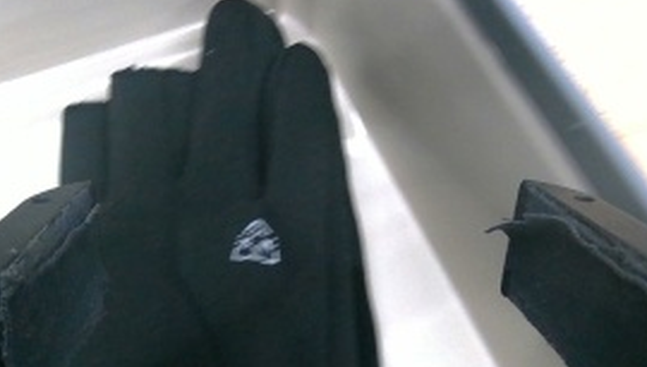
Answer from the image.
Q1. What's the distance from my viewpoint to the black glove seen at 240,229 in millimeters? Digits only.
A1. 180

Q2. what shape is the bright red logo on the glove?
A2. roughly triangular, but it's whitish, not red

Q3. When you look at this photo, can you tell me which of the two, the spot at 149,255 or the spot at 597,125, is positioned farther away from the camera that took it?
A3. spot at 149,255

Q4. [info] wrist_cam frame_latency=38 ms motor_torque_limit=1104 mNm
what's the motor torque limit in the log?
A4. 1104 mNm

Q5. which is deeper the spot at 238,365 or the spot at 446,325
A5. spot at 446,325

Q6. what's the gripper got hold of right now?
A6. it doesn't seem to be gripping anything.

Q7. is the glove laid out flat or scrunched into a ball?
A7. laid out flat

